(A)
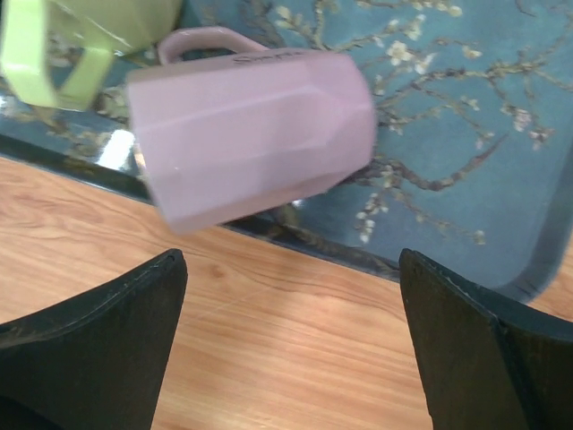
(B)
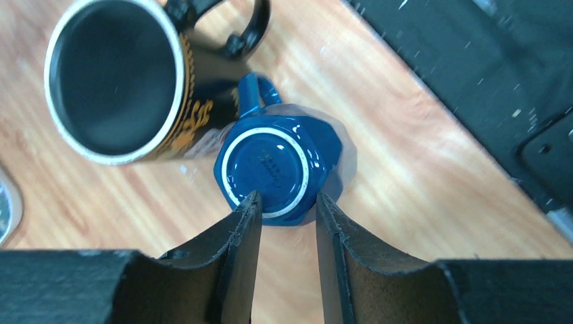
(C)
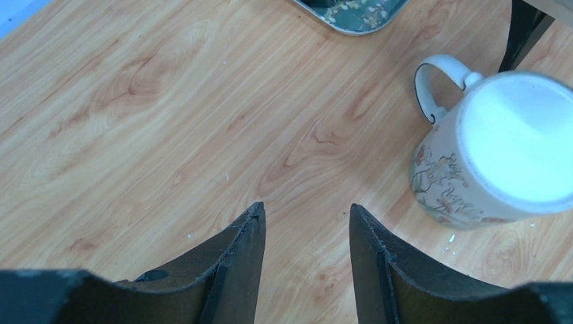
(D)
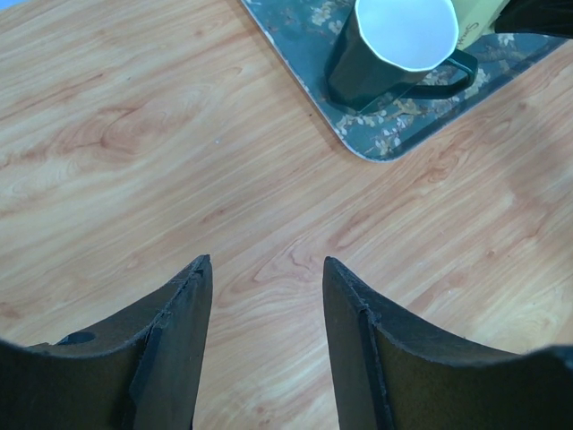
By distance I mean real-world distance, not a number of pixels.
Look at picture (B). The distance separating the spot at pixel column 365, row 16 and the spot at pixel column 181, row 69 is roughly 15.7 centimetres.
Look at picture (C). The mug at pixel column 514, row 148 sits 21.0 centimetres from the camera.
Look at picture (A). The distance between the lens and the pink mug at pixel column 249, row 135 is 16.9 centimetres.
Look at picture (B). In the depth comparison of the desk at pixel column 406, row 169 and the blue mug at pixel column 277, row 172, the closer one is the blue mug.
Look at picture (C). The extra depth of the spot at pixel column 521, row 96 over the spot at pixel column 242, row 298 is 12.2 centimetres.
